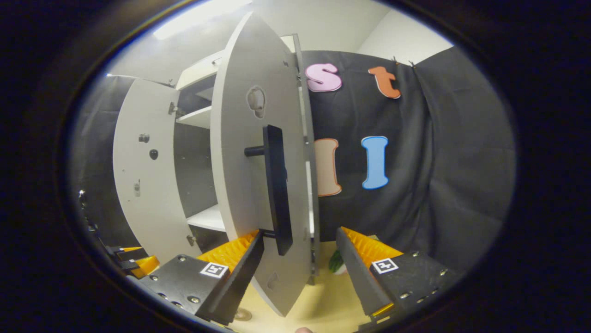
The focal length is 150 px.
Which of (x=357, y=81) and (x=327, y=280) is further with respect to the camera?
(x=357, y=81)

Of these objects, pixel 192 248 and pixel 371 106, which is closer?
pixel 192 248

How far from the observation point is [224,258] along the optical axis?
0.268ft

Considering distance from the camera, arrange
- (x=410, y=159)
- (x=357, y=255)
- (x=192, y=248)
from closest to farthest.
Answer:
(x=357, y=255) < (x=192, y=248) < (x=410, y=159)

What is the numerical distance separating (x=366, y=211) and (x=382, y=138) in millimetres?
431

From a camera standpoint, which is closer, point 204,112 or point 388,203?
point 204,112

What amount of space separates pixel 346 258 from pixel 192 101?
814 mm

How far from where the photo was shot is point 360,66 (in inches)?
23.49

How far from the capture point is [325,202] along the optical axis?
72.4 cm

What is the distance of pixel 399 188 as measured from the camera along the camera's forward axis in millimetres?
634

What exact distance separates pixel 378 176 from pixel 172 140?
3.105 feet

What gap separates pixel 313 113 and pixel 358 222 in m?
0.686

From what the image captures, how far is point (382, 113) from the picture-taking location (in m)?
0.618

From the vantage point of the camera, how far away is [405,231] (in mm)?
648

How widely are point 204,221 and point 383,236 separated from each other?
930mm

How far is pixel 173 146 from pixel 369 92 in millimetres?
974

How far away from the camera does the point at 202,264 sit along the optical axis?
6.2cm

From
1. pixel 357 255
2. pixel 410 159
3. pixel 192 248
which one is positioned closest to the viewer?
pixel 357 255

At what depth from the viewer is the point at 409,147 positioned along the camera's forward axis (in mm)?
600

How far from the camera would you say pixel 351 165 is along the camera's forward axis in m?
0.679

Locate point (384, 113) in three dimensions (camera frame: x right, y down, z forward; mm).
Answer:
(459, -336, 616)

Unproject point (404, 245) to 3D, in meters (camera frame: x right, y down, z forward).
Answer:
(0.723, 0.567, 0.657)

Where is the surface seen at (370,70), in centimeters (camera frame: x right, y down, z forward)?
(43.8, -66.4, 58.7)
